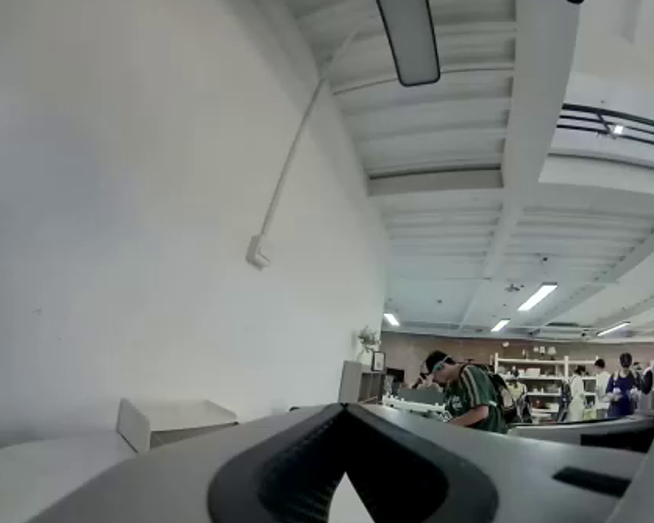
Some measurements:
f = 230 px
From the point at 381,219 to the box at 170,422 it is 2374mm.
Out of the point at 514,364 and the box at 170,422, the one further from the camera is the point at 514,364.
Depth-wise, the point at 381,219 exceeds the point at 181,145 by 1875mm.
